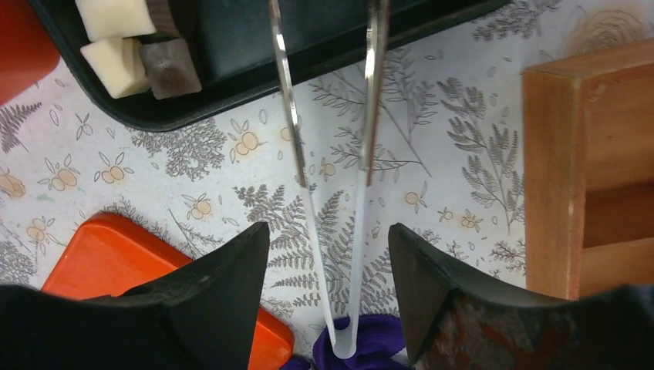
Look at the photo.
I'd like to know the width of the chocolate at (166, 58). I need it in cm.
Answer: 2.6 cm.
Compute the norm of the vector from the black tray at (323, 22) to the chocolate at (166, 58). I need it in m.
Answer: 0.083 m.
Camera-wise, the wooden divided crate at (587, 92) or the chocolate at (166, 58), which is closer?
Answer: The wooden divided crate.
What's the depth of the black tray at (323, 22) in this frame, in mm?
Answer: 176 mm.
